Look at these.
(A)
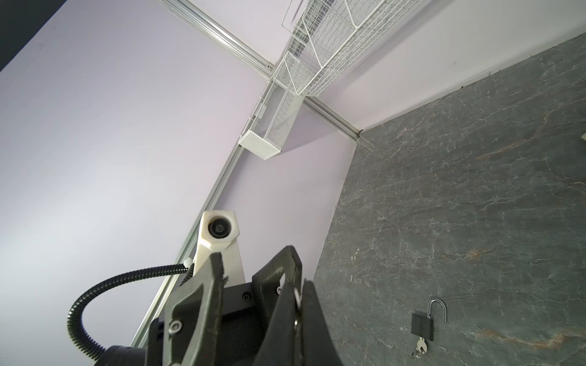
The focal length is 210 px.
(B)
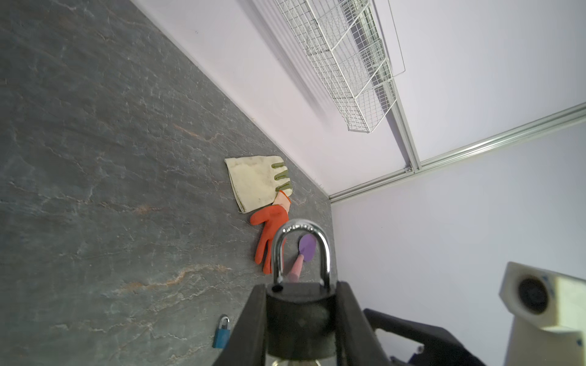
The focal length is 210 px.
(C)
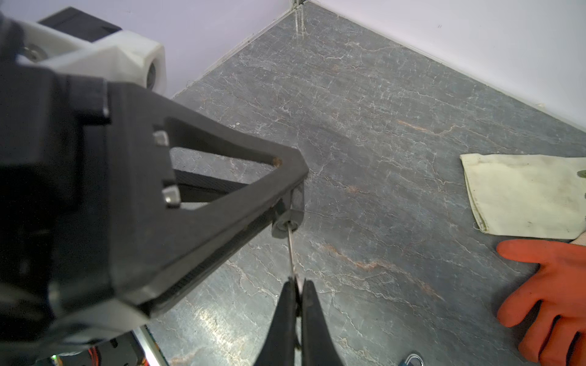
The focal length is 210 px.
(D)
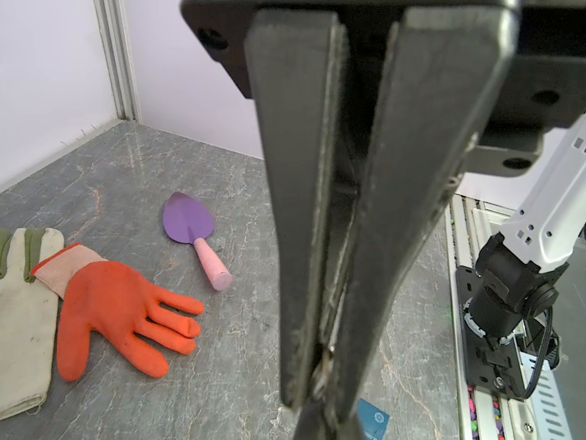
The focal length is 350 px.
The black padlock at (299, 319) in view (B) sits 0.076 meters from the camera.
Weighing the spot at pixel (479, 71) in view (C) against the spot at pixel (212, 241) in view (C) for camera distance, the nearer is the spot at pixel (212, 241) in view (C).
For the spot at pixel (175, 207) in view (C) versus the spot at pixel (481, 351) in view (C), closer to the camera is the spot at pixel (175, 207) in view (C).
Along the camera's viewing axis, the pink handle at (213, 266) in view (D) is 0.463 meters out.
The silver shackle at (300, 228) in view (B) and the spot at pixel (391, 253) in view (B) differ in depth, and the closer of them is the silver shackle at (300, 228) in view (B).
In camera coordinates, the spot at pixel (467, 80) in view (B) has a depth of 0.573 meters.
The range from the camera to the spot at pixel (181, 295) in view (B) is 0.318 meters.
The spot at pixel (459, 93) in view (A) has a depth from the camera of 0.489 meters.
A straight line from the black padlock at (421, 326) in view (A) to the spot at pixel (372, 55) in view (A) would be 0.582 meters long.
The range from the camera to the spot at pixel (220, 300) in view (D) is 0.467 meters.
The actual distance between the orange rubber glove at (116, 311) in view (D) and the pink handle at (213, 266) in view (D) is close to 0.117 meters.
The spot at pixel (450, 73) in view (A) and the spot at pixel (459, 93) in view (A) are 0.057 meters apart.
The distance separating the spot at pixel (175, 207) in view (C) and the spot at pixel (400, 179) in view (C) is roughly 0.363 meters.
